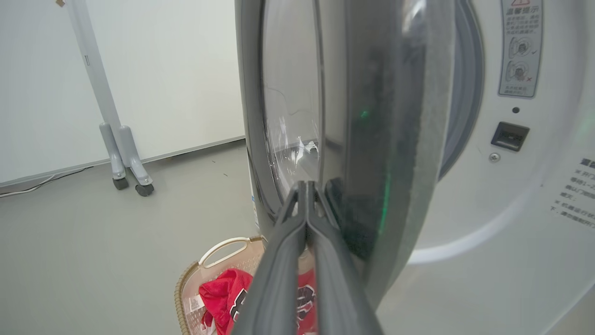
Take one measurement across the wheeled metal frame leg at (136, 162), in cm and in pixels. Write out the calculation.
Actual size ≈ 29.6 cm
Opposite edges: (124, 125), (147, 195)
Size in pixels = √((147 - 124)² + (195 - 125)²) = 74 px
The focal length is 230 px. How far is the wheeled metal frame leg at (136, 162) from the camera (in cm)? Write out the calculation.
Depth = focal length · actual size / size in pixels = 230 · 29.6 / 74 = 92.0 cm
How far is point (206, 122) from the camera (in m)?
1.072
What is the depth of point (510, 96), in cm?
17.8
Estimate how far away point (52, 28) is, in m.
0.723
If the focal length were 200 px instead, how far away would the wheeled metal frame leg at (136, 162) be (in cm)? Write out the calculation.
Depth = focal length · actual size / size in pixels = 200 · 29.6 / 74 = 80.0 cm
